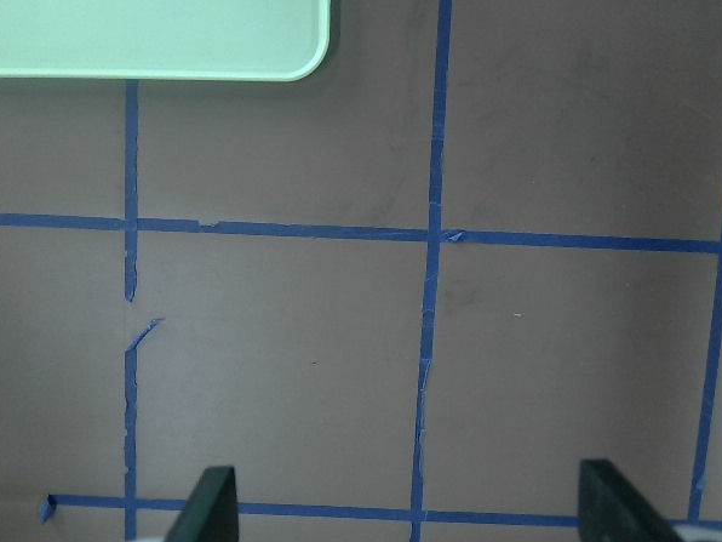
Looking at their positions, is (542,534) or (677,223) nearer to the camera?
(677,223)

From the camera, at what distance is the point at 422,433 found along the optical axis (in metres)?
0.471

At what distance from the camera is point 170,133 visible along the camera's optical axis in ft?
1.460

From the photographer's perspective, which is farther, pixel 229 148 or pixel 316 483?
pixel 316 483

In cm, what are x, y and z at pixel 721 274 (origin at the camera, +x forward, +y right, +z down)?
(45.5, 29.3, 0.3)

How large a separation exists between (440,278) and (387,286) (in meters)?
0.044

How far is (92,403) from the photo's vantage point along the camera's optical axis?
0.470 metres

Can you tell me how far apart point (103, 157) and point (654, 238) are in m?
0.446

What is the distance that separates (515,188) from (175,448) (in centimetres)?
35.4

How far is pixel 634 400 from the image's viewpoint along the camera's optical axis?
18.40 inches

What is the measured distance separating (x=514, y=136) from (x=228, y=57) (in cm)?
23.1

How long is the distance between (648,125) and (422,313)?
0.232 meters

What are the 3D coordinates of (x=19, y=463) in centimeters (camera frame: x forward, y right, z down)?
(47.6, -29.0, 16.4)

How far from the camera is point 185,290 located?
0.459 metres

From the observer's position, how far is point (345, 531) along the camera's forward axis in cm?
48.2

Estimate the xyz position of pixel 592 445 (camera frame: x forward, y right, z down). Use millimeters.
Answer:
(472, 195, 147)

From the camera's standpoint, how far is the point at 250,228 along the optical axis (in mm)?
453

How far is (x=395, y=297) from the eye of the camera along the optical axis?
45.9 cm

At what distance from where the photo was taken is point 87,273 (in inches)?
18.02

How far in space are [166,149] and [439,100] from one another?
8.61 inches

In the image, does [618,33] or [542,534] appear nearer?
[618,33]
